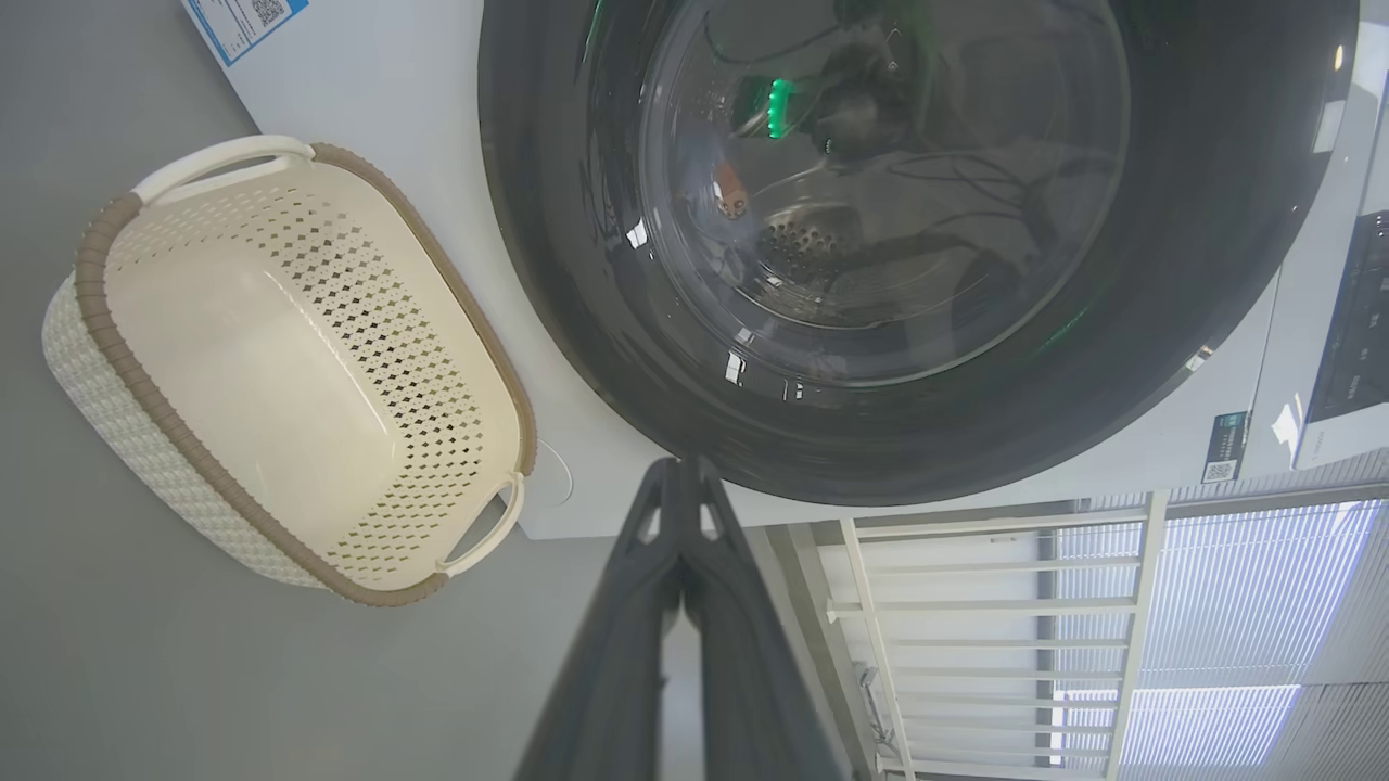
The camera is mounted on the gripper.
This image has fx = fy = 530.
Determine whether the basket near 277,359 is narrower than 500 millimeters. yes
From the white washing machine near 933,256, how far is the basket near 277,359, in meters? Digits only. 0.512
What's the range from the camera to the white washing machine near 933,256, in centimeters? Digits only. 35.8
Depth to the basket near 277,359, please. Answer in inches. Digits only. 16.7
